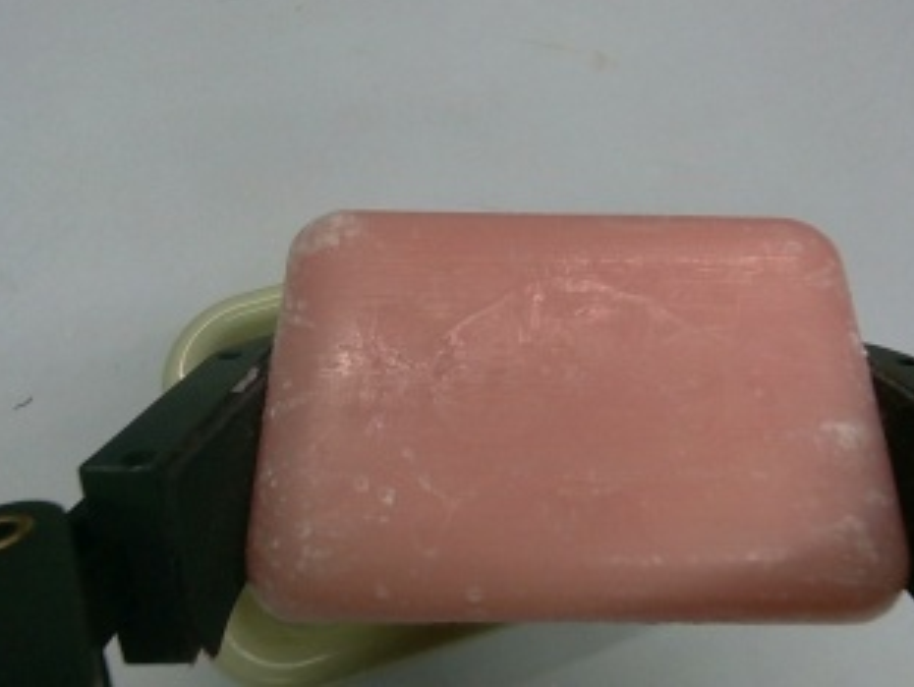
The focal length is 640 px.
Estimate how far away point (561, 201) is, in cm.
20.2
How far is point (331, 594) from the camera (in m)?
0.069
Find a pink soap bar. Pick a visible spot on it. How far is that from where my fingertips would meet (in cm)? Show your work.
Where the fingertips would meet: at (547, 376), depth ≈ 11.4 cm
Pink soap bar: at (573, 434), depth ≈ 7.4 cm
Ahead = object depth − fingertip depth = 7.4 − 11.4 = -4.0 cm
Right of the fingertips ≈ 0.0 cm
Down from the fingertips ≈ 0.4 cm
Straight-line distance = √(ahead² + right² + down²) = √((-4.0)² + 0.0² + 0.4²) = 4.0 cm
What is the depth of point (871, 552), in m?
0.071
